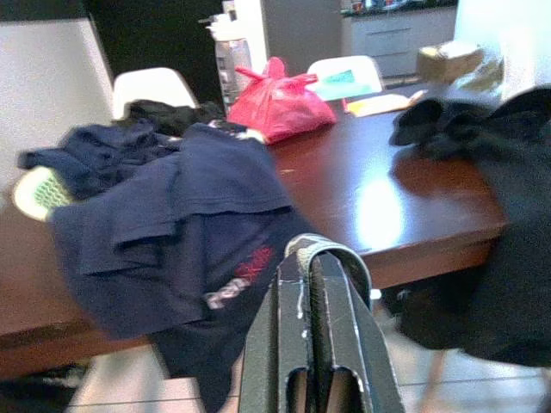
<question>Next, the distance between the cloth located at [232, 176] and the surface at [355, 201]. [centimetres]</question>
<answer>A straight line from the cloth located at [232, 176] to the surface at [355, 201] would be 20.8 cm long.</answer>
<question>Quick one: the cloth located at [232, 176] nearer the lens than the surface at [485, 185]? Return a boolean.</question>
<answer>True</answer>
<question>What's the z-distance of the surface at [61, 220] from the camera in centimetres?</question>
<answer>The distance between the lens and the surface at [61, 220] is 31.7 cm.</answer>
